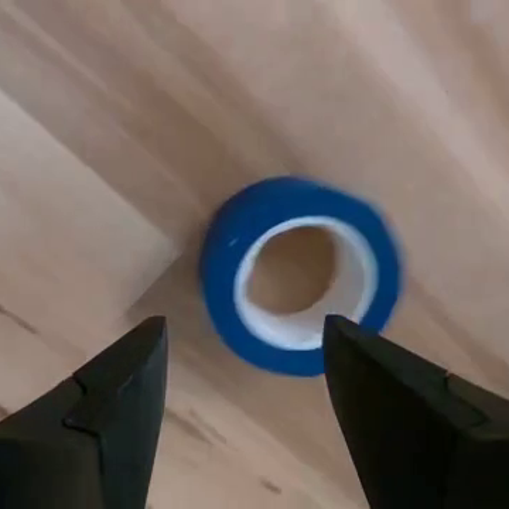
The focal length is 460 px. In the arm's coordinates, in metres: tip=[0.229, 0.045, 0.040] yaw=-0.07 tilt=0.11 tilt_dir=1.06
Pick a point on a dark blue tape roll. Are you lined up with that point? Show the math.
Dark blue tape roll: pixel (300, 276)
Going straight down, the gripper lands at: (236, 293)
Error right in the image ≈ 0.026 m
Error up in the image ≈ -0.004 m
Image right, in the arm's axes = (cos(yaw), sin(yaw)) = (cos(-0.07), sin(-0.07)) = (0.998, -0.070)
Image up, in the arm's axes = (-sin(yaw), cos(yaw)) = (0.070, 0.998)
Move = error right * image right + error up * image up = 0.026 * (0.998, -0.070) + (-0.004) * (0.070, 0.998) = (0.026, -0.006) m
Goal = tip + move = (0.229, 0.045) + (0.026, -0.006) = (0.255, 0.039) m
Distance to move = sqrt(0.026^2 + (-0.006)^2) = 0.027 m
Lined up (within 0.02 m)? 0.027 >= 0.02, so no
